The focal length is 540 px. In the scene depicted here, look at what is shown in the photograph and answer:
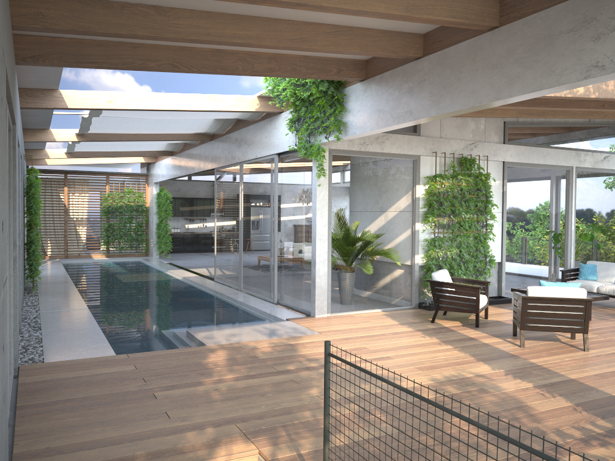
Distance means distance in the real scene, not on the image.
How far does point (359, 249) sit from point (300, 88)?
9.07 ft

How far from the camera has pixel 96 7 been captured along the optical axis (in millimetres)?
4581

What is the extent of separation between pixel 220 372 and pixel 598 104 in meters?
7.87

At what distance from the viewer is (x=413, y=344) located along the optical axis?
676 cm

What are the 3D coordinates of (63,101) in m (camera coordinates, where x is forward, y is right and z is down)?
(7.95, -3.57, -1.89)

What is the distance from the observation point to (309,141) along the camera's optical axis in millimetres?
8373

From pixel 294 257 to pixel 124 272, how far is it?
7.88 meters

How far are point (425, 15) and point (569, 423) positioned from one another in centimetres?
358

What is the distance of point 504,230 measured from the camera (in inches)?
406

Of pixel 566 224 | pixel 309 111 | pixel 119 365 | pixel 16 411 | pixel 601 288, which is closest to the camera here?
pixel 16 411

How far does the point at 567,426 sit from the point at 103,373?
424 centimetres

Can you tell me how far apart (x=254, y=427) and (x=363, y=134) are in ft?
14.5

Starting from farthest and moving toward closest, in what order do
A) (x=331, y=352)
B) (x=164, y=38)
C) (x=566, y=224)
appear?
1. (x=566, y=224)
2. (x=331, y=352)
3. (x=164, y=38)

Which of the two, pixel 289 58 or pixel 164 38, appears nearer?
pixel 164 38

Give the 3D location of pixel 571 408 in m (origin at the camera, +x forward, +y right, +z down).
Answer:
(4.55, 2.21, 1.50)

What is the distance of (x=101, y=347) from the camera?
6546mm

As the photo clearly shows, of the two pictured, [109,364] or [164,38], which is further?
[109,364]

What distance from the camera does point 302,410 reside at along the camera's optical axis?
4.47 meters

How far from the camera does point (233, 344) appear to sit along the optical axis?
264 inches

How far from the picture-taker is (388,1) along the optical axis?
4.57 m

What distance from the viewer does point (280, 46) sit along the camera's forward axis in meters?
5.37

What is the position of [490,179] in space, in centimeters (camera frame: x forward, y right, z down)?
(1013, 342, -96)

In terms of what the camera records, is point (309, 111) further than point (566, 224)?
No
